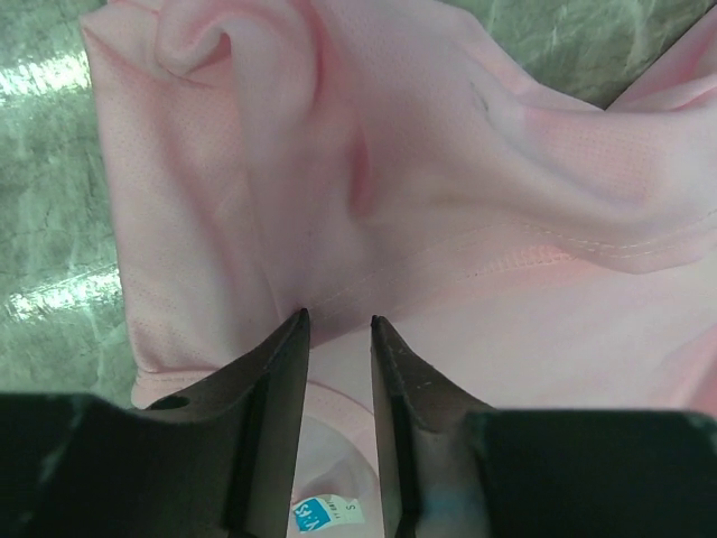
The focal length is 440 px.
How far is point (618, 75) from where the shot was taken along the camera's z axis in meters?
0.16

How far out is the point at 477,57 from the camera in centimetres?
12.0

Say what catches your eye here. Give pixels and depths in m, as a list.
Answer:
- rumpled pink cloth (449, 168): 0.110 m
- label (319, 513): 0.187 m

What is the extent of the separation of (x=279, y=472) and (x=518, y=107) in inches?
4.28

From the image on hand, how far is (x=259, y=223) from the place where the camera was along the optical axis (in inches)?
5.20

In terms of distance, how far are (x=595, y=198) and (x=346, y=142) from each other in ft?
0.22

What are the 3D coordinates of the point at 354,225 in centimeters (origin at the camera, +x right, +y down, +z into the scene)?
(-0.1, -1.5, 14.1)

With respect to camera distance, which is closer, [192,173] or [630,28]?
[192,173]

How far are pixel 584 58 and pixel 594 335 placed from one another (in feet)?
0.42

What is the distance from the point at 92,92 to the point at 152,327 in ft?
0.22

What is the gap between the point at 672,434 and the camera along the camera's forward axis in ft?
0.11

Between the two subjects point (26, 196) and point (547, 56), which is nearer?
point (26, 196)

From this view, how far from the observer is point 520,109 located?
0.12 metres

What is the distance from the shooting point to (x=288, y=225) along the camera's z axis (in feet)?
0.44

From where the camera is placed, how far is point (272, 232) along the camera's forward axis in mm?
134

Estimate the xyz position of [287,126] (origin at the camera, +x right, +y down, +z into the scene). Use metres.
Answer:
(-0.018, -0.037, 0.112)

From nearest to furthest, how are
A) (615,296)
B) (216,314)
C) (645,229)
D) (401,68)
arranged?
(401,68) → (645,229) → (216,314) → (615,296)

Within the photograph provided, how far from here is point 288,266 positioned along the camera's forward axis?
0.466ft
